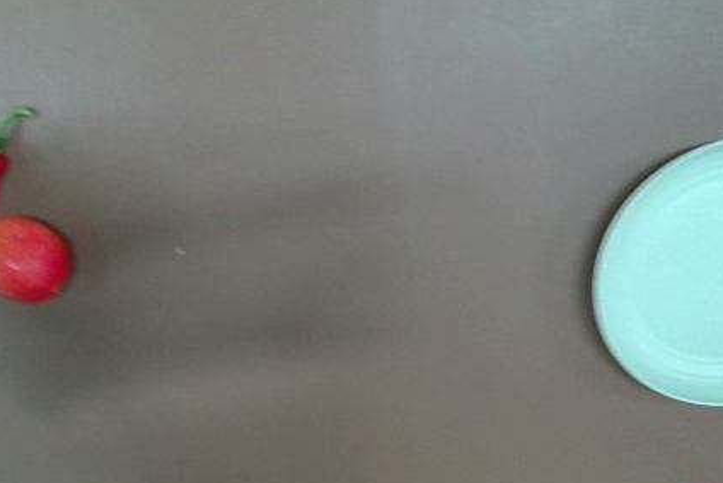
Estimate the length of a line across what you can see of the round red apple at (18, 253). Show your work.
Real size ~ 7.0 cm
Opposite edges: (16, 298), (21, 217)
Apparent size = sqrt((21 - 16)**2 + (298 - 217)**2) = 81 px
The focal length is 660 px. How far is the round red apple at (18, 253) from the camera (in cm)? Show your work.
Depth = focal length * real size / apparent size = 660 * 7.0 / 81 = 57.0 cm
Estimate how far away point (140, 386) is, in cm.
64.8
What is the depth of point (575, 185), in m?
0.539
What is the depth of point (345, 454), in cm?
64.8
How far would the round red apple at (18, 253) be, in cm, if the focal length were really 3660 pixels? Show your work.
Depth = focal length * real size / apparent size = 3660 * 7.0 / 81 = 316.3 cm
